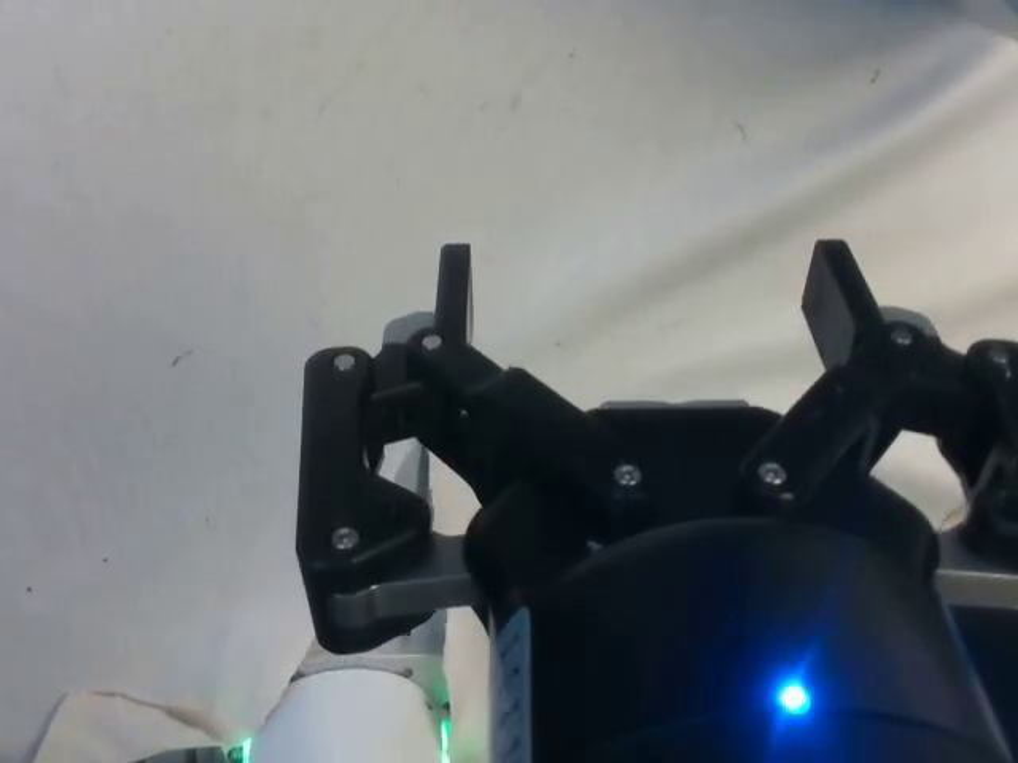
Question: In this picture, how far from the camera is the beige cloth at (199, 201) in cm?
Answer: 52.0

